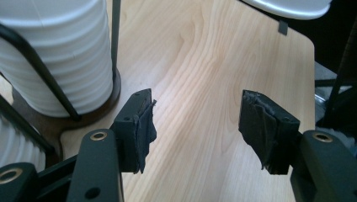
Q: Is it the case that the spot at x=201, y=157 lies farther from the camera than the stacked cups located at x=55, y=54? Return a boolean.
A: true
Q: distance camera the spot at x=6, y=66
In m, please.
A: 0.119 m
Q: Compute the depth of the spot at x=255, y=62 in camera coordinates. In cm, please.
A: 32.0 cm
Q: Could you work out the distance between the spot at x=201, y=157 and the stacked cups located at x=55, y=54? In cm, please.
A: 17.0 cm
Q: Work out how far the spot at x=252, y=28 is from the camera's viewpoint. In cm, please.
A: 37.2 cm
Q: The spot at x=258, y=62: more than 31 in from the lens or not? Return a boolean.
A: false
